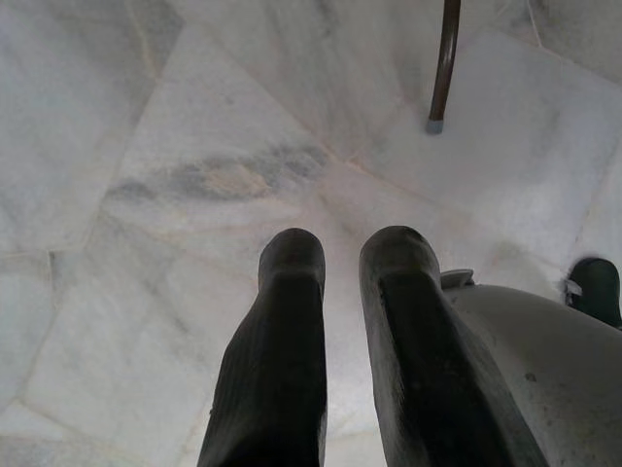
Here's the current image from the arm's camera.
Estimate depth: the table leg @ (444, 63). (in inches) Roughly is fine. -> 20 inches from the camera.
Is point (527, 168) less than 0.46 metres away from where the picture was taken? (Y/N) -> N
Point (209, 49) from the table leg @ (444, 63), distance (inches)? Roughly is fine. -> ~14 inches
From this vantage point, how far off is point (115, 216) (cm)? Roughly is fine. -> 65 centimetres, roughly.
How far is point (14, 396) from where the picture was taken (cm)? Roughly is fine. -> 68 centimetres or so.
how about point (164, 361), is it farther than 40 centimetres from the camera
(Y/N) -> Y
